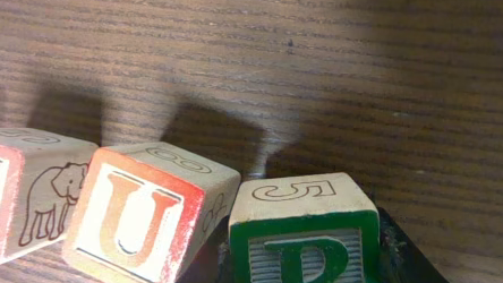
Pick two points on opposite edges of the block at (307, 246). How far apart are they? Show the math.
Actual size ~ 2.9 cm
Endpoints: (231, 250), (379, 244)
Size in the image = sqrt((379 - 231)**2 + (250 - 244)**2) = 148 px
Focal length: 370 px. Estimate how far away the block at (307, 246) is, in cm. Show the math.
Depth = focal length * actual size / size in the image = 370 * 2.9 / 148 = 7.2 cm
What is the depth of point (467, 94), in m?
0.105
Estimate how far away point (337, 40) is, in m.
0.111
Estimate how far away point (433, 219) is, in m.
0.105
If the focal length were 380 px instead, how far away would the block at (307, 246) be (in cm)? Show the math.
Depth = focal length * actual size / size in the image = 380 * 2.9 / 148 = 7.4 cm
